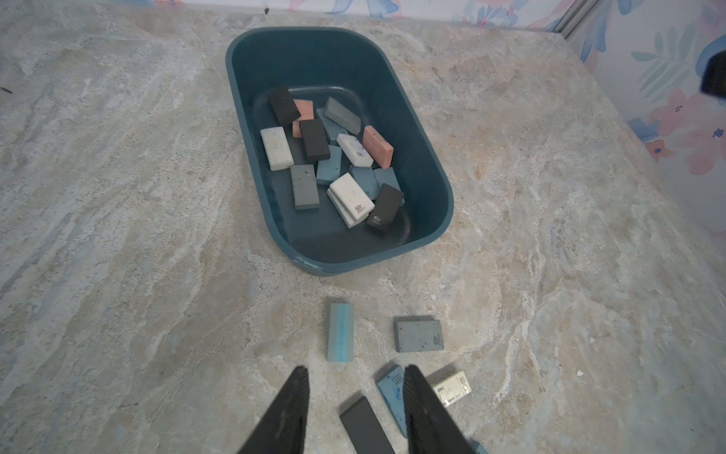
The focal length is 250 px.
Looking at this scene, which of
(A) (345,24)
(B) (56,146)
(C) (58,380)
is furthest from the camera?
(A) (345,24)

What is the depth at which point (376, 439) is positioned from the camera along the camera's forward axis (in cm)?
19.9

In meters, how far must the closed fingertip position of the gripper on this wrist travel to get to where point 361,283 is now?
0.15

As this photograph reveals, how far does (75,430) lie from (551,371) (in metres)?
0.40

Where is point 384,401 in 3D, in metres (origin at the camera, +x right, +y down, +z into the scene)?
(0.023, 0.137, 0.217)

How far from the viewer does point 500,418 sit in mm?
233

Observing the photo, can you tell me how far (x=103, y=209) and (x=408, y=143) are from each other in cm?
28.7

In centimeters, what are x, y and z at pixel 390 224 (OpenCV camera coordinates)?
(3.3, -0.5, 26.3)

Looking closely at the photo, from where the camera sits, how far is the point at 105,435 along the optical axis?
17.2 centimetres

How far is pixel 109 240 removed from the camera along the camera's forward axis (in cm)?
21.4

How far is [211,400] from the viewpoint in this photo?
19.1cm

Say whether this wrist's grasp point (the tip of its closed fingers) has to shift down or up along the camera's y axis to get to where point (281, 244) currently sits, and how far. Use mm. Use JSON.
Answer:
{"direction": "up", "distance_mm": 41}

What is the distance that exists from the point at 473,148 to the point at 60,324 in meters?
0.45

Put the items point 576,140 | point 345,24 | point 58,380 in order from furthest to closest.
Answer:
point 576,140
point 345,24
point 58,380

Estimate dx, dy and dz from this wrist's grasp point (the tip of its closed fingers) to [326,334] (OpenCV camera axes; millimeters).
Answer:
(-28, 36, 131)

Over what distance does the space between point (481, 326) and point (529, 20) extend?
639 mm

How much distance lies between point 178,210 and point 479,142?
37.7 cm

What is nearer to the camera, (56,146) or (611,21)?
(56,146)

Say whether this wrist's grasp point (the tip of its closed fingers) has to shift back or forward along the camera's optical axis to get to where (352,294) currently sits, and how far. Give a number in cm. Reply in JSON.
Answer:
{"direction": "forward", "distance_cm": 14.9}

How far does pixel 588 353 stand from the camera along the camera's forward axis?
27.8cm

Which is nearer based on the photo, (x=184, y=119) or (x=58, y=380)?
(x=58, y=380)

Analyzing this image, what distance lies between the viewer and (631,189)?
1.321 feet

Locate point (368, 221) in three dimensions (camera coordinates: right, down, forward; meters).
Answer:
(0.011, -0.008, 0.260)

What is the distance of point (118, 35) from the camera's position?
0.953 feet

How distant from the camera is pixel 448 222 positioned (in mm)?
220

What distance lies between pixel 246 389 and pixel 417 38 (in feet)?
1.66

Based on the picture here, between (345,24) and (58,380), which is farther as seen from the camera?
(345,24)
